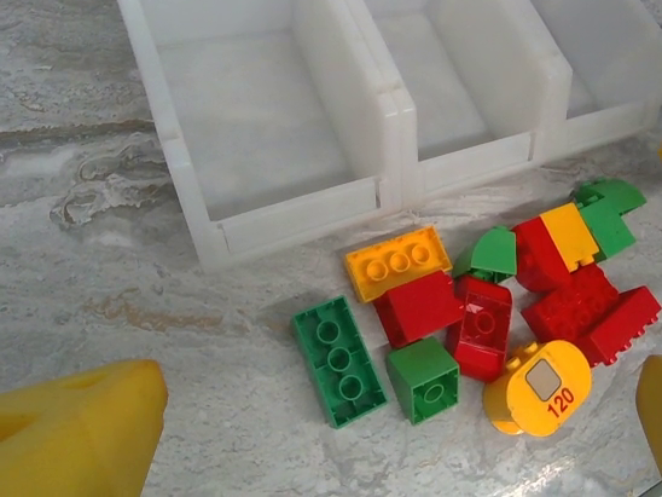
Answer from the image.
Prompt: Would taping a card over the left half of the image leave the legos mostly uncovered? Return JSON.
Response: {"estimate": "yes"}

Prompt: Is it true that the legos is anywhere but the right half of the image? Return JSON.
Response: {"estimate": "no"}

